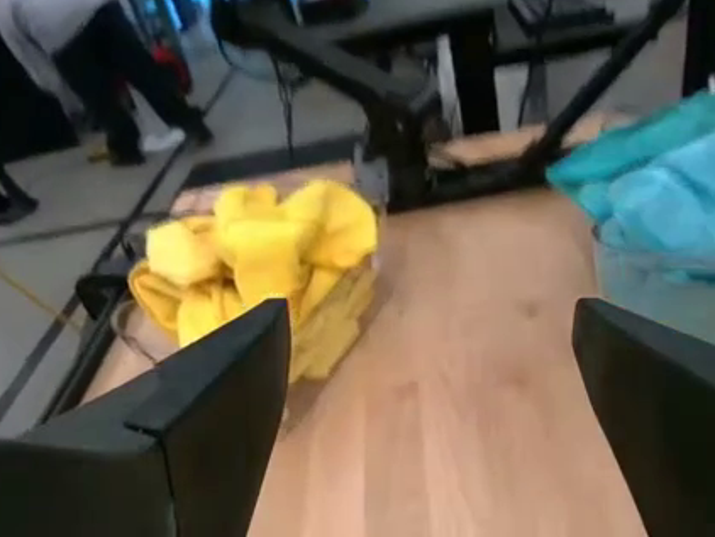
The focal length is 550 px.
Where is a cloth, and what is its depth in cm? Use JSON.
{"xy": [239, 256], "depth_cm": 45.1}
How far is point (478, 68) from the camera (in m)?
1.070
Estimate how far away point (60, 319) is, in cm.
225.4
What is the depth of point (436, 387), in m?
0.483
